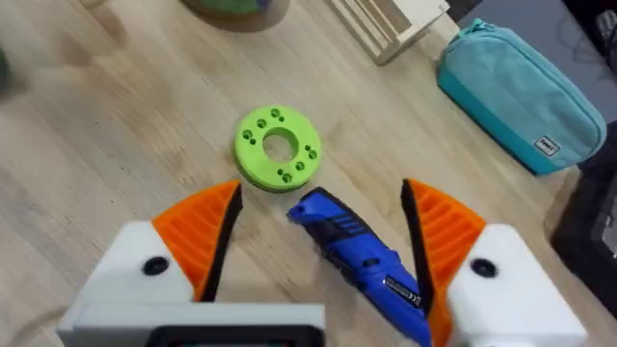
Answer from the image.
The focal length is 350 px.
**Can you estimate how far the spot at pixel (x=362, y=24) is from the screwdriver @ (x=357, y=253)? Measure in mm. Answer in JSON.**
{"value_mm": 287}

**Can you estimate how far the spot at pixel (x=214, y=333) is from the spot at pixel (x=123, y=177)? Measure in mm. Answer in JSON.**
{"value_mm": 254}

**Can you estimate how far the spot at pixel (x=186, y=85) is from the spot at pixel (x=166, y=108)? Measure in mm. Answer in JSON.**
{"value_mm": 33}

**Can you estimate how far the spot at pixel (x=50, y=220) is from the spot at pixel (x=291, y=51)? Measure in mm. Answer in JSON.**
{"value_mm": 289}

**In this picture, how far from the camera is the screwdriver @ (x=357, y=253)? Measure in mm. Answer in JSON.**
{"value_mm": 330}

**From the viewpoint of this shot, is the spot at pixel (x=186, y=85) under 500 mm away? Answer in JSON.**
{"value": true}

**In this picture, how far from the camera is the spot at pixel (x=50, y=220)? Measure in mm. Answer in JSON.**
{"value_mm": 286}

